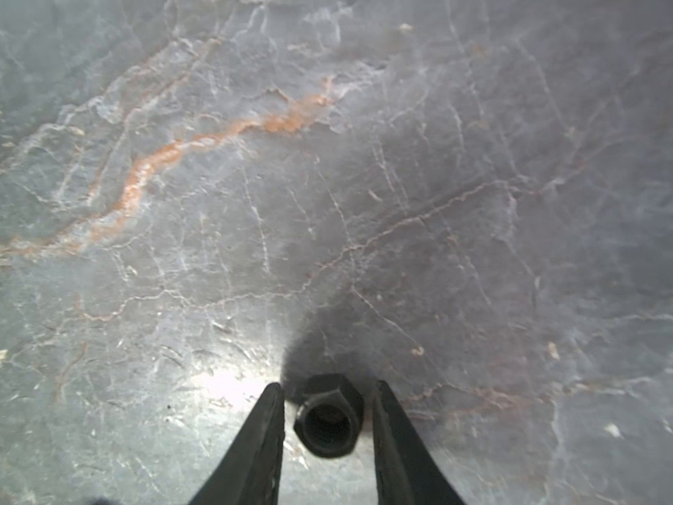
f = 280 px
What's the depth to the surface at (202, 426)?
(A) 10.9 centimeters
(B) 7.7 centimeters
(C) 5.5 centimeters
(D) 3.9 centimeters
(A) 10.9 centimeters
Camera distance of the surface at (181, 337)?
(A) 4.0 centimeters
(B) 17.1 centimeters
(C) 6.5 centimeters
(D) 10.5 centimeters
(D) 10.5 centimeters
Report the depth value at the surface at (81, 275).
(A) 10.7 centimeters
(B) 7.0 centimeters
(A) 10.7 centimeters
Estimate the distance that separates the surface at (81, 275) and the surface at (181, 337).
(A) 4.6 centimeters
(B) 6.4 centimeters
(A) 4.6 centimeters
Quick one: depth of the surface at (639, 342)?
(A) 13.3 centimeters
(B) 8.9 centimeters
(B) 8.9 centimeters
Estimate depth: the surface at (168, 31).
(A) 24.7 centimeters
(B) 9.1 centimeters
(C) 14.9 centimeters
(B) 9.1 centimeters
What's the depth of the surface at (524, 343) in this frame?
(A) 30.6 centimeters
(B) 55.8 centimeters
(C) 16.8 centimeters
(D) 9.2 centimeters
(D) 9.2 centimeters
